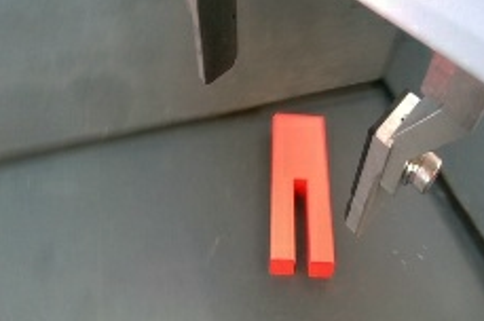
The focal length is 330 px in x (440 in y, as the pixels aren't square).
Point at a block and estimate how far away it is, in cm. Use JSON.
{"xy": [299, 142], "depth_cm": 25.1}
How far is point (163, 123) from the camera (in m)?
0.267
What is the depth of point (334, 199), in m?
0.246
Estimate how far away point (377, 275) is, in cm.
21.7
